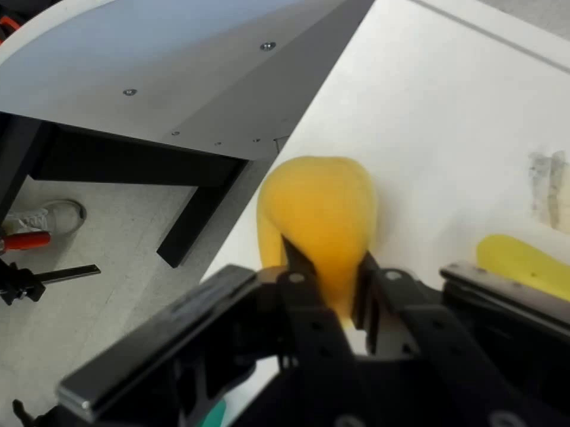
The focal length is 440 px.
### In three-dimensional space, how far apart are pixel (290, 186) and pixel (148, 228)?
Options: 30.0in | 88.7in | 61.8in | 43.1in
43.1in

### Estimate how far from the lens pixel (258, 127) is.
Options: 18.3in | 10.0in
18.3in

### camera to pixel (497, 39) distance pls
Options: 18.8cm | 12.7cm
18.8cm

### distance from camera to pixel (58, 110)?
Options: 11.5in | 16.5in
11.5in

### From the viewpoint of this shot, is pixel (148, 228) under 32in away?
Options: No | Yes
No

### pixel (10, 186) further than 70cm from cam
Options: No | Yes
No

